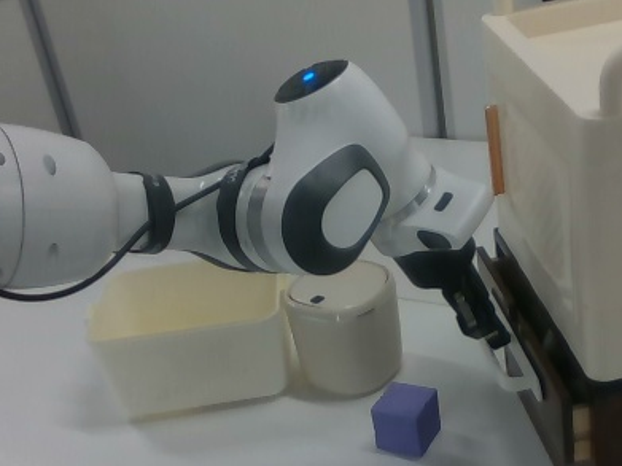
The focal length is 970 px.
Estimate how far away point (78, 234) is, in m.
0.625
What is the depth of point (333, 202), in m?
0.768
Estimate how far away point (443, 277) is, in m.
0.909
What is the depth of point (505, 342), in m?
1.005
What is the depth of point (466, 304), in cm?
92.5
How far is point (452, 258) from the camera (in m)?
0.901
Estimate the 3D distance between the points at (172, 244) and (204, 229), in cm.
3.2
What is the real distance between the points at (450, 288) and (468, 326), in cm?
4.0
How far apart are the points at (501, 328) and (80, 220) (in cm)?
49.1
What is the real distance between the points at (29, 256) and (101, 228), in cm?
5.1
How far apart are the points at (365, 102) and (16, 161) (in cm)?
29.8
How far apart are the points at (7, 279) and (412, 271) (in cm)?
39.1
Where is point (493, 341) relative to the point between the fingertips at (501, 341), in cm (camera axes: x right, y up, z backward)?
-1.0, 0.0, 2.1
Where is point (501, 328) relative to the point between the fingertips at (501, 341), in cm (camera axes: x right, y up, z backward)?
-0.2, 1.3, 2.1
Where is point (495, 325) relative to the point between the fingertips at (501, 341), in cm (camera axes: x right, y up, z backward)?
-1.2, 1.5, 6.3
